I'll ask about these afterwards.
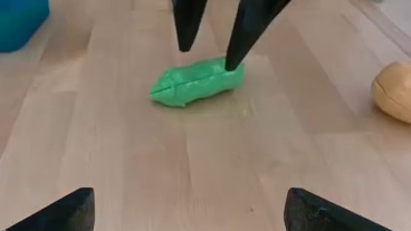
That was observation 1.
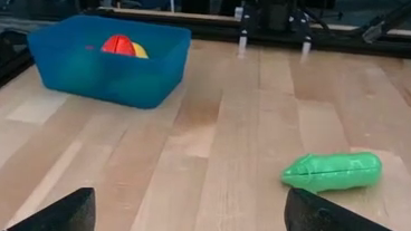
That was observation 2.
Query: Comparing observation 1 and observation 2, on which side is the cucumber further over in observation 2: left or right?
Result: Right.
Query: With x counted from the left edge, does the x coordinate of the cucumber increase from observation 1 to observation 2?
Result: Yes.
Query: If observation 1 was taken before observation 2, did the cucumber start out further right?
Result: No.
